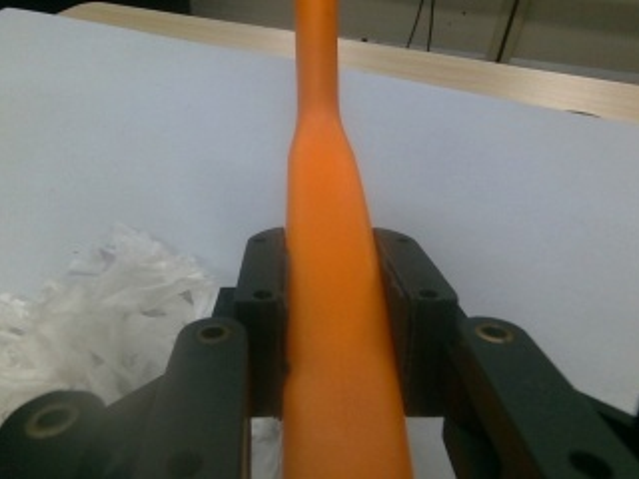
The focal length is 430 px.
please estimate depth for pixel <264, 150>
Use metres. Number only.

0.253

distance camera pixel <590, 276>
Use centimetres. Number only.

19.1

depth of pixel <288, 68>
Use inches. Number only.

12.9

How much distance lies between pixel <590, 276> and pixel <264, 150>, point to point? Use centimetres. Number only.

17.3

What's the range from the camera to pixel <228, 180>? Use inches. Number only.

9.2

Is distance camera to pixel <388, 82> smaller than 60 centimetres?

yep

